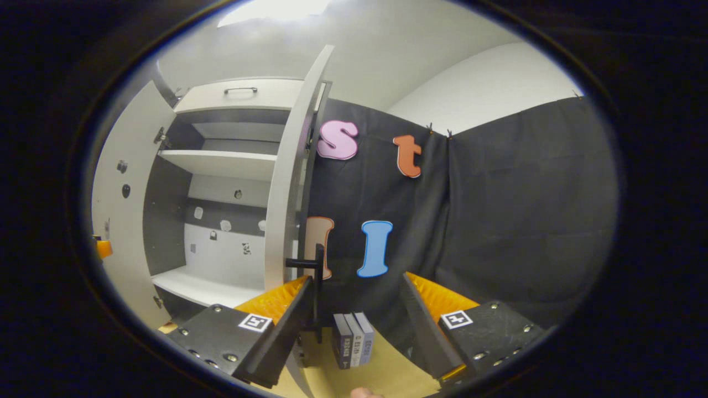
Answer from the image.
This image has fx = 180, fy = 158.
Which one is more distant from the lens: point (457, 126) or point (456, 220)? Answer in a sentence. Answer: The more distant is point (457, 126).
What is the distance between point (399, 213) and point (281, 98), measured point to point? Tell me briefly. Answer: Straight line: 73.7 cm.
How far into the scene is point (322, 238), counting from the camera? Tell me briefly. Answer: About 76.0 cm from the camera.
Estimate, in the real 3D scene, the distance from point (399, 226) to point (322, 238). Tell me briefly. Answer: Just about 37.5 cm.
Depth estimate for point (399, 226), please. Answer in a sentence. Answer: The camera is 85.2 cm from point (399, 226).
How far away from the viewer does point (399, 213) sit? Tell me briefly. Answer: Looks like 85.4 cm.
